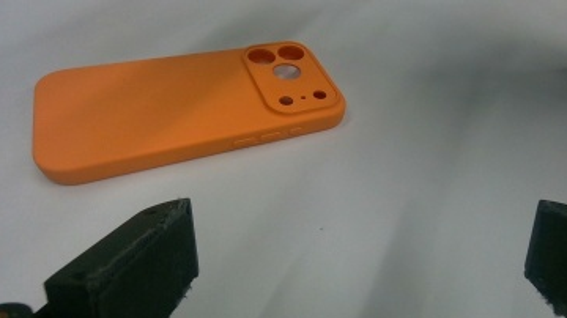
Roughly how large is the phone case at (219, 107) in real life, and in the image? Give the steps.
True size ≈ 15.0 cm
Edges: (33, 131), (339, 92)
Size in pixels = √((339 - 33)² + (131 - 92)²) = 308 px
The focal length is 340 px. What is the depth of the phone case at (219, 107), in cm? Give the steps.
Distance from the camera = focal length × true size / size in pixels = 340 × 15.0 / 308 = 16.6 cm
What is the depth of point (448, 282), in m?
0.151
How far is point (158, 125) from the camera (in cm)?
16.6
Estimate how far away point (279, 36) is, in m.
0.254
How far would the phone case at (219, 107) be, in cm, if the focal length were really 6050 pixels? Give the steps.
Distance from the camera = focal length × true size / size in pixels = 6050 × 15.0 / 308 = 294.6 cm
